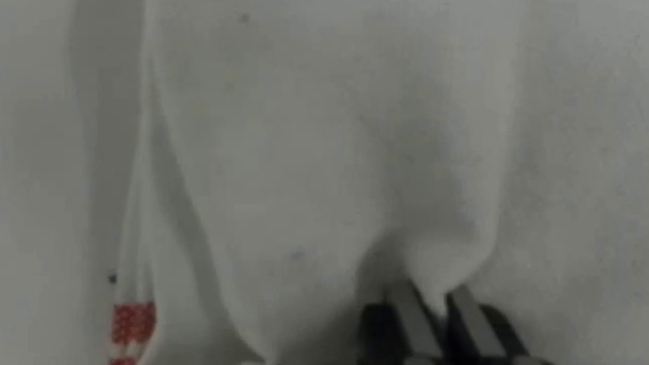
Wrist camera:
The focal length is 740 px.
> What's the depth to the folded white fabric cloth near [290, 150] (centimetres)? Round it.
16
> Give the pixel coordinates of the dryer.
No dryer in this image.
